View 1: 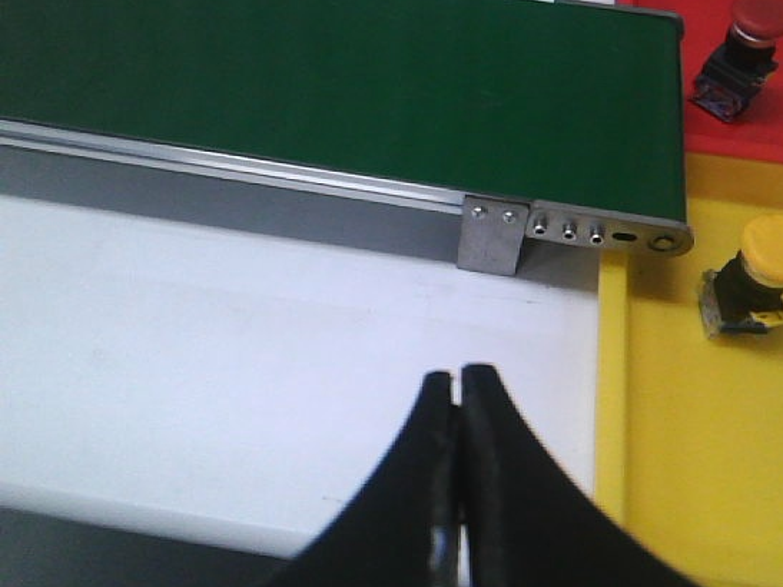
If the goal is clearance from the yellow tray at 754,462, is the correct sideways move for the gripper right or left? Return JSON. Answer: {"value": "left"}
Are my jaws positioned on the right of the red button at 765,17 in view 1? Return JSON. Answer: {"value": false}
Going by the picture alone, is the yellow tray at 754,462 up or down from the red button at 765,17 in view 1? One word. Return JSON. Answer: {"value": "down"}
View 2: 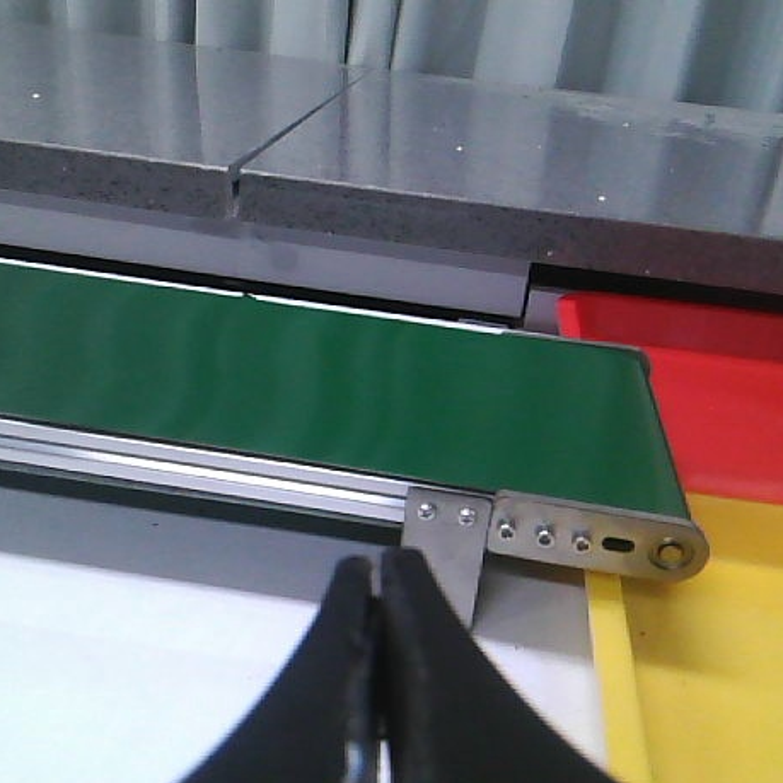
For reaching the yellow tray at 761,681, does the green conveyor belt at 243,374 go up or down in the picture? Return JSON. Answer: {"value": "down"}
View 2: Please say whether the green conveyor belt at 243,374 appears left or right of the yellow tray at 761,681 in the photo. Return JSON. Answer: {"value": "left"}
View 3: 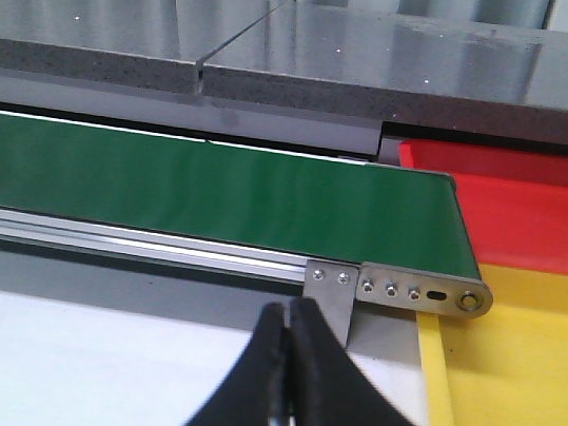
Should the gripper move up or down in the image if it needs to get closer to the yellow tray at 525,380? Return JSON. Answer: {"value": "down"}
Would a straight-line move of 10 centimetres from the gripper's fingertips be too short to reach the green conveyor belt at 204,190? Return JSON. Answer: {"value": true}
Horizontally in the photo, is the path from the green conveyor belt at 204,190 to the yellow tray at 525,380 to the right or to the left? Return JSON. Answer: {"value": "right"}
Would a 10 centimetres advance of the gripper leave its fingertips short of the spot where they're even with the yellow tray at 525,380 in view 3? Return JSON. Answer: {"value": true}
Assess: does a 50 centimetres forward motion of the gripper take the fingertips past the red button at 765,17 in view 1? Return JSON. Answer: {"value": true}
